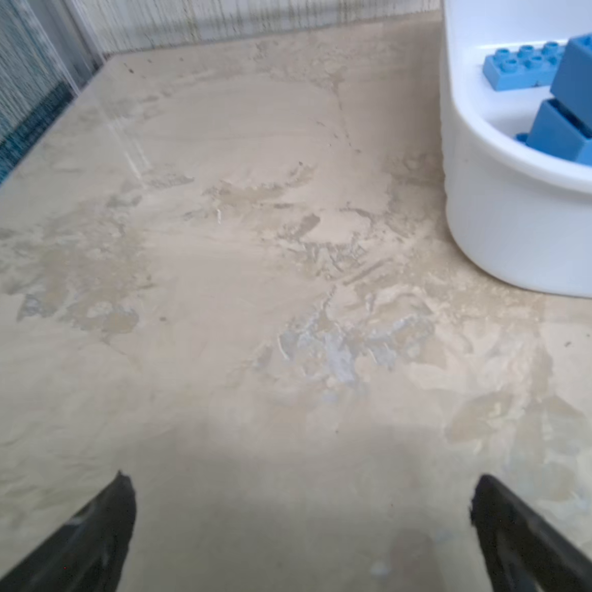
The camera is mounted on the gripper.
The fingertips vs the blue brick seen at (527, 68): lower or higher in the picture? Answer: Lower.
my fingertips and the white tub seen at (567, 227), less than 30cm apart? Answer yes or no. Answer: Yes.
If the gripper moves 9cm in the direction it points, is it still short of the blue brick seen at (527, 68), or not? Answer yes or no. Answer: Yes.
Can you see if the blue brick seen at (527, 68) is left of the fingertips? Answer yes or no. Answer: No.
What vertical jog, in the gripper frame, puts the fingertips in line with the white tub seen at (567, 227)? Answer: Up: 5.6cm.
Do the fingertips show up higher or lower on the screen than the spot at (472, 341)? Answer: Lower.
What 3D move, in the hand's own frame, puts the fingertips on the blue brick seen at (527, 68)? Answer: Right: 15.6cm, up: 11.2cm, forward: 20.8cm.
